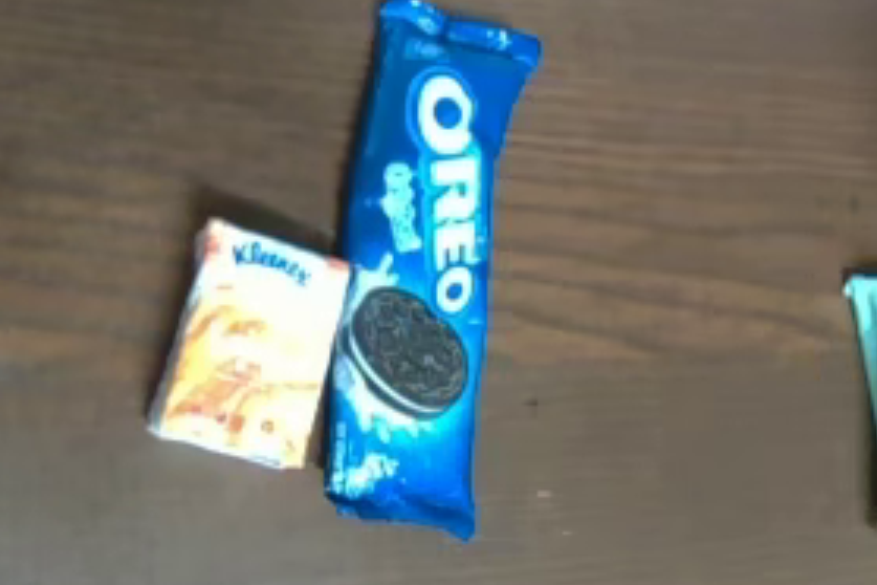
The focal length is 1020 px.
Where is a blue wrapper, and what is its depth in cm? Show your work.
Position in the image: (457, 64)
Edge pixels: (388, 520), (457, 21)
Apparent span = sqrt((457 - 388)**2 + (520 - 21)**2) = 504 px
Real span ~ 19.2 cm
Distance from the camera = focal length * real span / apparent span = 1020 * 19.2 / 504 = 38.9 cm
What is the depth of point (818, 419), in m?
0.45
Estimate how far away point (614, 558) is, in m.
0.41
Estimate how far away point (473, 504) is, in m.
0.38
